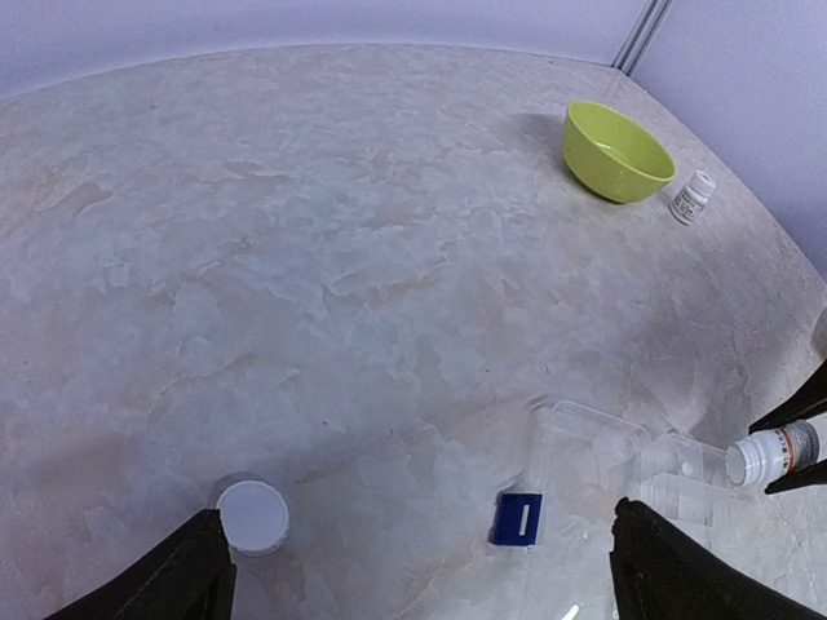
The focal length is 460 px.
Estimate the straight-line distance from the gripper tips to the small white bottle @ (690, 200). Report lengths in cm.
41.8 cm.
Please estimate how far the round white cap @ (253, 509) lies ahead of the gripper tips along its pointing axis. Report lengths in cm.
4.6 cm.
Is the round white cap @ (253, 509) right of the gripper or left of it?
Left.
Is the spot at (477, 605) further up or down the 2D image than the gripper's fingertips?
Down.
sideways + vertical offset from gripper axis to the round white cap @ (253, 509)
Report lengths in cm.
Left 6.3 cm / down 5.1 cm.
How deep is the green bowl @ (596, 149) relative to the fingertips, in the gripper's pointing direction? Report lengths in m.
0.285 m.
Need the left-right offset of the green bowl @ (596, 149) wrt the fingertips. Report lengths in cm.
Right 14.3 cm.
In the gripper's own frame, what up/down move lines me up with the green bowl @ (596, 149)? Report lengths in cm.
Up 5.8 cm.
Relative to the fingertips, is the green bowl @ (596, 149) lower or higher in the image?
Higher.
